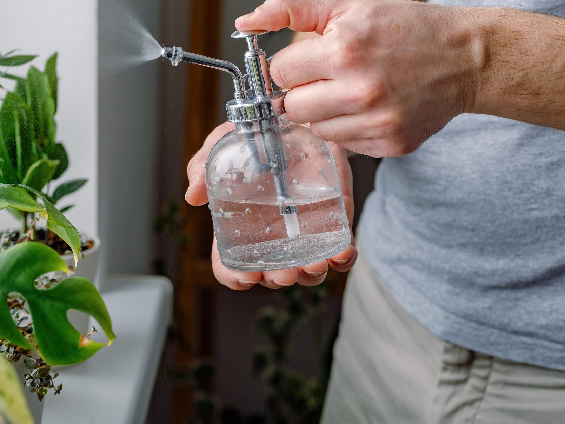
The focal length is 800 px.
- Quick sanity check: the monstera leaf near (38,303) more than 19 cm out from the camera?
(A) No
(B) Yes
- B
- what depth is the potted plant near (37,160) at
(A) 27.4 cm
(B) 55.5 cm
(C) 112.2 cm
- B
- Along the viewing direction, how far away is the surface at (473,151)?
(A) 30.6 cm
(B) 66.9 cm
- B
